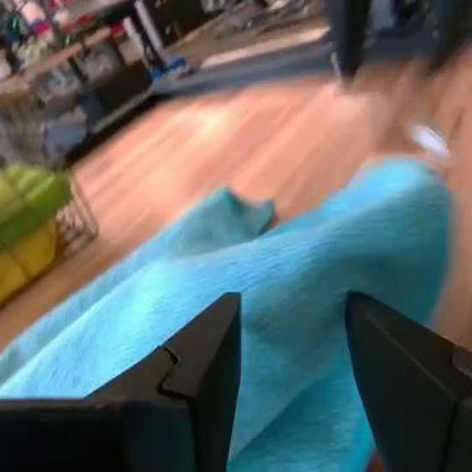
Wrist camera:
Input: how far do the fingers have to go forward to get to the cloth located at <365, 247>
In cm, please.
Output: around 0.7 cm
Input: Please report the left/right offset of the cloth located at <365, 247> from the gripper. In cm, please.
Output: right 1.7 cm
